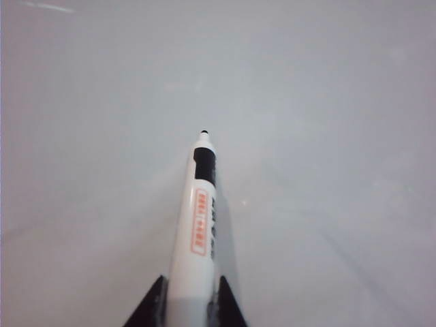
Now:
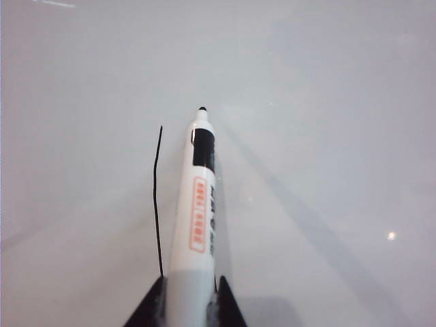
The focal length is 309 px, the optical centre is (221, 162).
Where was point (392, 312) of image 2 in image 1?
[261, 189]
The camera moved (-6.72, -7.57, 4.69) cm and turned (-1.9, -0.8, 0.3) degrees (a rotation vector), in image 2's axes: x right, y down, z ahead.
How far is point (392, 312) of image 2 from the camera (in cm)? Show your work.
In image 1: (261, 189)
Lens distortion: small
Without the rotation = (261, 189) rotated by (1.9, 0.8, -0.3) degrees = (265, 179)
Shift in y = 179 - 312 = -133 px
Pixels from centre = 179 - 162 = 17 px
Depth = (focal length * move down - pixels from centre * move ahead) / shift = (309 * (-7.57) - 17 * 4.69) / (-133) = (-2339.13 - 79.73) / (-133) = -2418.86 / (-133) = 18.2 cm
